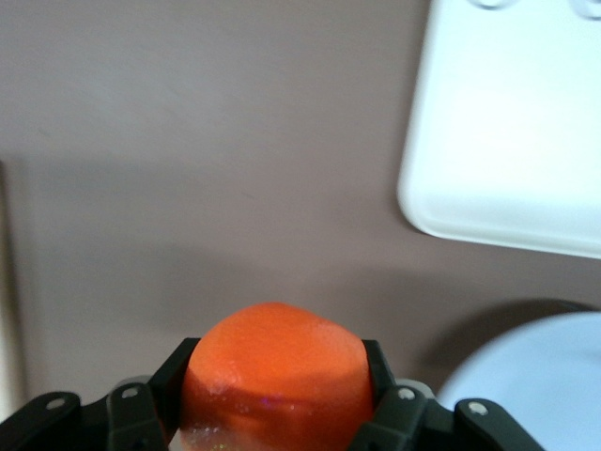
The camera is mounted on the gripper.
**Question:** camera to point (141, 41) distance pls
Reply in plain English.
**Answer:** The camera depth at point (141, 41) is 26.4 cm.

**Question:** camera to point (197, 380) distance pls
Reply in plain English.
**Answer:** The camera depth at point (197, 380) is 11.7 cm.

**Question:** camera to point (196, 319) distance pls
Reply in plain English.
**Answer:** The camera depth at point (196, 319) is 30.8 cm.

